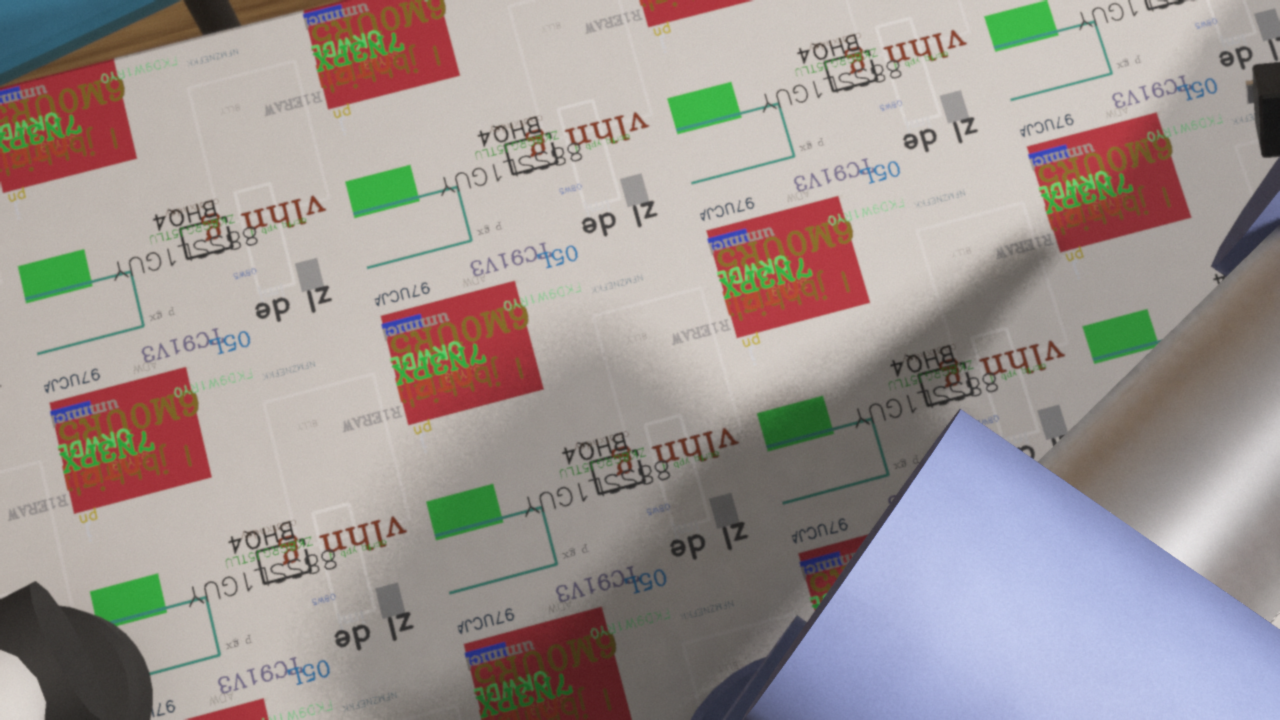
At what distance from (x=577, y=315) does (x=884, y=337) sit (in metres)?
0.145

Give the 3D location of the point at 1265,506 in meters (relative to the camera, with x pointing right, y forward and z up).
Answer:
(0.163, 0.571, -0.038)

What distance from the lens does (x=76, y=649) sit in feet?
2.982

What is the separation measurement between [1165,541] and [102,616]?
1.983 ft

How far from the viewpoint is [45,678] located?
86.2 cm

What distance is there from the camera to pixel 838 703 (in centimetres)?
51.0

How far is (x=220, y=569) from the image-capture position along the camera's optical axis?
1.014m

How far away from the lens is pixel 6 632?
867 mm

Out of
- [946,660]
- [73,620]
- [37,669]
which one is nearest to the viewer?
[946,660]

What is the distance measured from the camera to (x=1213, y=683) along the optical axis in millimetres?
503

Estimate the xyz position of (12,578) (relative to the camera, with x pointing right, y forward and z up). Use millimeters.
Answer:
(-290, 1013, -101)

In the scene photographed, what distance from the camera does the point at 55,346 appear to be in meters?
1.035

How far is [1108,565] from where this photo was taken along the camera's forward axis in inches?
20.19

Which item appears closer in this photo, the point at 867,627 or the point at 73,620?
the point at 867,627

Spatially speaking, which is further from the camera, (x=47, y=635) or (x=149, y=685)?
(x=149, y=685)

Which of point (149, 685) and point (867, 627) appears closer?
point (867, 627)

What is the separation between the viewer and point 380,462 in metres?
1.024

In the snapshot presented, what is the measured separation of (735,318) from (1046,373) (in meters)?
0.149

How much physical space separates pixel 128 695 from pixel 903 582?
0.555 m

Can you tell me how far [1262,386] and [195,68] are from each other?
62.0 centimetres

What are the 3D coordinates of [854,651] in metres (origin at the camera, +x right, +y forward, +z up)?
(0.049, 0.505, -0.067)

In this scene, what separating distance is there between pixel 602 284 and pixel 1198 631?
0.561 metres

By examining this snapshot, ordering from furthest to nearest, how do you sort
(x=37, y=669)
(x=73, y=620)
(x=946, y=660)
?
(x=73, y=620) > (x=37, y=669) > (x=946, y=660)
